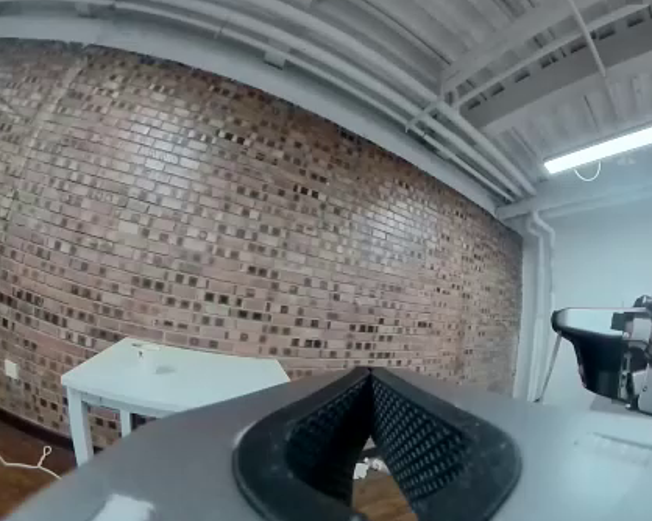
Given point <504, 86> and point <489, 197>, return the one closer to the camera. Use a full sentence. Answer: For point <504, 86> versus point <489, 197>, closer to the camera is point <504, 86>.
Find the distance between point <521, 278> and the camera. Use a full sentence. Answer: The scene depth at point <521, 278> is 2.57 m.
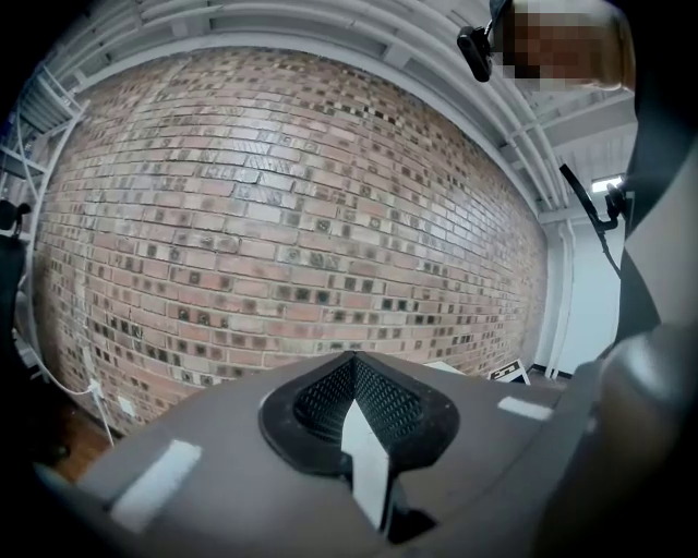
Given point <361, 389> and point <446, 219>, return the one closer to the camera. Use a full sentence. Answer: For point <361, 389> versus point <446, 219>, closer to the camera is point <361, 389>.
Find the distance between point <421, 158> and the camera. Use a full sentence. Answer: The scene depth at point <421, 158> is 0.70 m.
